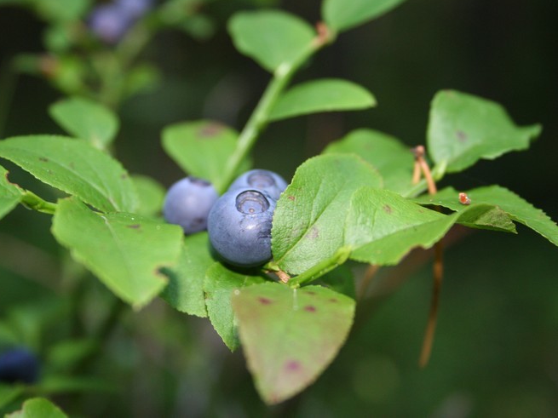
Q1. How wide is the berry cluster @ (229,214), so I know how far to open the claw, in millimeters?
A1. ~12 mm

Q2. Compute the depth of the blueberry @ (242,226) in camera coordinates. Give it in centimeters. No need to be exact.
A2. ~10 cm

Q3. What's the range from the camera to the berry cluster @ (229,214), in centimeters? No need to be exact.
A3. ~10 cm

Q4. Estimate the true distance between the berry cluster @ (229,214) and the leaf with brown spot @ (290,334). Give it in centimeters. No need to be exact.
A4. ~2 cm

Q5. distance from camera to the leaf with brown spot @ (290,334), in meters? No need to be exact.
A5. ~0.08 m

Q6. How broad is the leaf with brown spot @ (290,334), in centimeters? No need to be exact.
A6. ~1 cm

